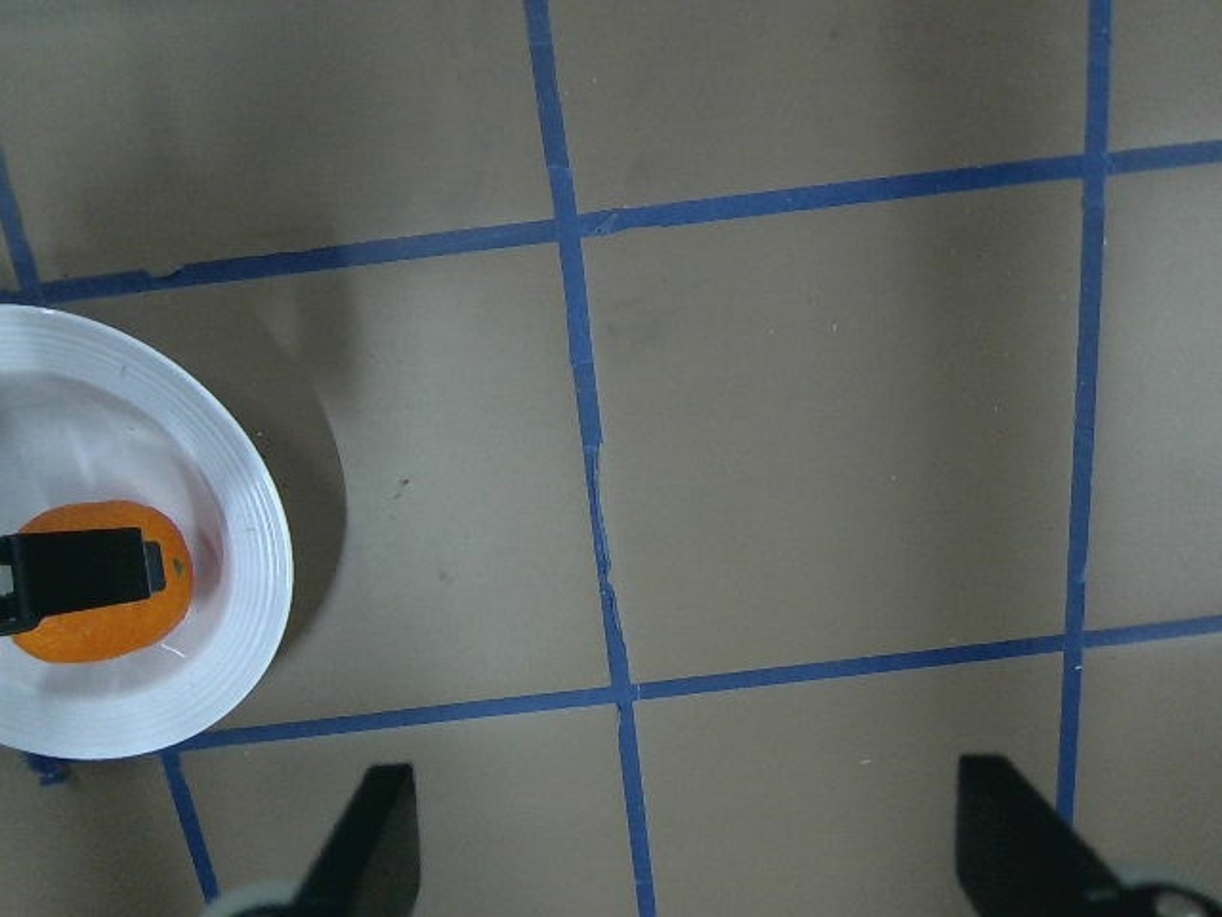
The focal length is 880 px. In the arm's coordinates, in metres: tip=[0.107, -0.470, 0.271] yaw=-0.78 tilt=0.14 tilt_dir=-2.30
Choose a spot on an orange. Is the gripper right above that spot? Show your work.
Orange: pixel (96, 635)
Where the gripper would land: (636, 447)
Error right in the image ≈ -0.232 m
Error up in the image ≈ -0.062 m
Image right, in the arm's axes = (cos(yaw), sin(yaw)) = (cos(-0.78), sin(-0.78)) = (0.711, -0.703)
Image up, in the arm's axes = (-sin(yaw), cos(yaw)) = (0.703, 0.711)
Move = error right * image right + error up * image up = -0.232 * (0.711, -0.703) + (-0.062) * (0.703, 0.711) = (-0.209, 0.119) m
Goal = tip + move = (0.107, -0.470) + (-0.209, 0.119) = (-0.102, -0.351) m
Distance to move = sqrt((-0.209)^2 + 0.119^2) = 0.241 m
Lined up (within 0.02 m)? 0.241 >= 0.02, so no
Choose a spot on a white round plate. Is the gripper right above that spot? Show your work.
White round plate: pixel (104, 421)
Where the gripper would land: (636, 447)
Error right in the image ≈ -0.242 m
Error up in the image ≈ 0.021 m
Image right, in the arm's axes = (cos(yaw), sin(yaw)) = (cos(-0.78), sin(-0.78)) = (0.711, -0.703)
Image up, in the arm's axes = (-sin(yaw), cos(yaw)) = (0.703, 0.711)
Move = error right * image right + error up * image up = -0.242 * (0.711, -0.703) + 0.021 * (0.703, 0.711) = (-0.157, 0.185) m
Goal = tip + move = (0.107, -0.470) + (-0.157, 0.185) = (-0.050, -0.285) m
Distance to move = sqrt((-0.157)^2 + 0.185^2) = 0.243 m
Lined up (within 0.02 m)? 0.243 >= 0.02, so no
